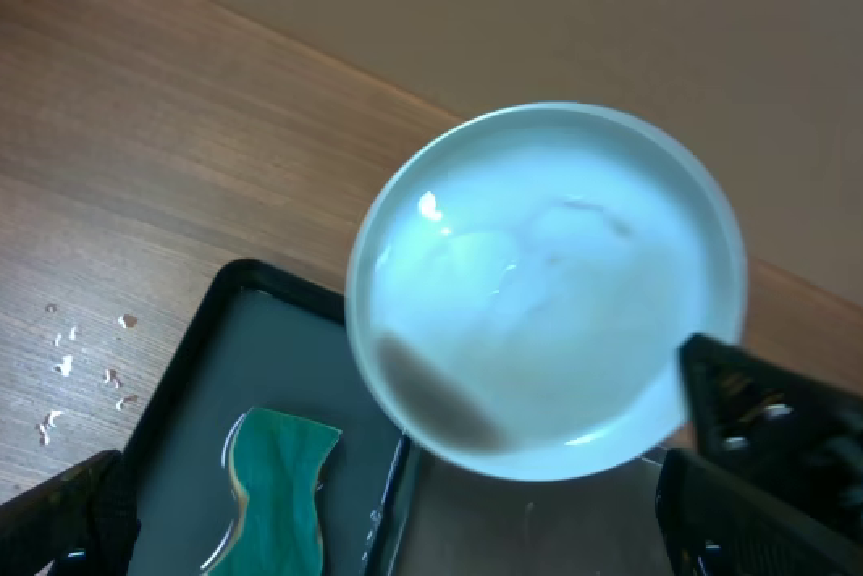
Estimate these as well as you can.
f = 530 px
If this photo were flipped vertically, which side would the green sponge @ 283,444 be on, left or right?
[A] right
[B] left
B
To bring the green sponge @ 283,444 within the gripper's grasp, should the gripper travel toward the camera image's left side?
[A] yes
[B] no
A
